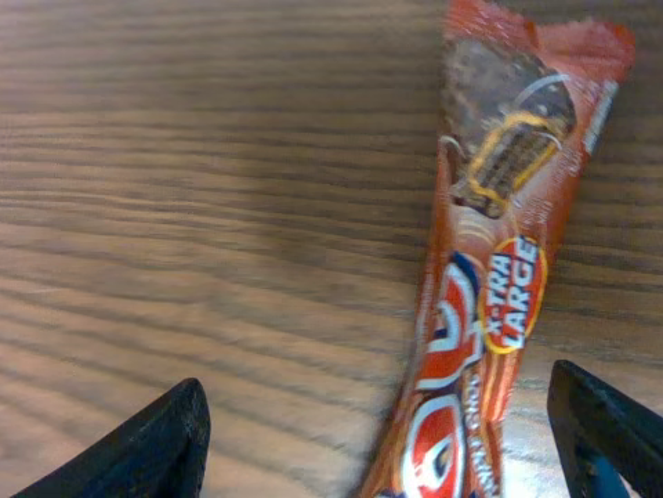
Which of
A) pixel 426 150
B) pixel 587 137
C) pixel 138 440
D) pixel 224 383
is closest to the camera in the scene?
pixel 138 440

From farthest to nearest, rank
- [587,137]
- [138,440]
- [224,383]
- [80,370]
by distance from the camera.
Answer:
[80,370] > [224,383] > [587,137] > [138,440]

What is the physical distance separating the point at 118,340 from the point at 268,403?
0.216ft

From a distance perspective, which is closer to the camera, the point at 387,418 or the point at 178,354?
the point at 387,418

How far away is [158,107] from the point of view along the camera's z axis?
0.571 ft

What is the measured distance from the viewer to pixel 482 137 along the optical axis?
110 mm

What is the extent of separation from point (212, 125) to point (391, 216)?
75mm

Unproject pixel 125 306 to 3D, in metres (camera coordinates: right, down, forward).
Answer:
(-0.078, 0.022, 0.176)

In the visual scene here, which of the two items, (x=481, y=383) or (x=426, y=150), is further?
(x=426, y=150)

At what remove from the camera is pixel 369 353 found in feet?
0.474

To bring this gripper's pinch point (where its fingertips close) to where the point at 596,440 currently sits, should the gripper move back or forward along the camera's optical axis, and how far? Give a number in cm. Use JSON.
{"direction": "back", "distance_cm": 2.1}

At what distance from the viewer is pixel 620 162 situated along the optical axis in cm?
12.2

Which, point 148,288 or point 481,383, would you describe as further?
point 148,288

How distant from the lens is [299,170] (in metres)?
0.154

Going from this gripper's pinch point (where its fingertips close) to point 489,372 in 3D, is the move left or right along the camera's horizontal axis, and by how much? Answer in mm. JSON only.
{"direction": "right", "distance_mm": 34}

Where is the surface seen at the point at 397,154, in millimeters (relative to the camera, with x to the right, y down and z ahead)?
(21, -30, 143)

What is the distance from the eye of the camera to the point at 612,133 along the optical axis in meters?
0.123

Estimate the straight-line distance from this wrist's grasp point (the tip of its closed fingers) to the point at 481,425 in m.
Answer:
0.040

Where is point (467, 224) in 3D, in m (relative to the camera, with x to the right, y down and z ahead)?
(0.034, -0.006, 0.108)

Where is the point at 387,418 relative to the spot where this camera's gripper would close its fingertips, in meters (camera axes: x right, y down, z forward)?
(0.011, 0.020, 0.047)

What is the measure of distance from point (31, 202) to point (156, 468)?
0.524 ft

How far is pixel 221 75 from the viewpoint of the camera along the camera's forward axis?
16.5cm

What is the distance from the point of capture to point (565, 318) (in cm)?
12.6

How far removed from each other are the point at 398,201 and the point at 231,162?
6.3cm

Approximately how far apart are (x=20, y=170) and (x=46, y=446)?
0.113 m

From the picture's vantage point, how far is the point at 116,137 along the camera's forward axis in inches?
7.08

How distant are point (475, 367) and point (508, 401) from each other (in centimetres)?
2.9
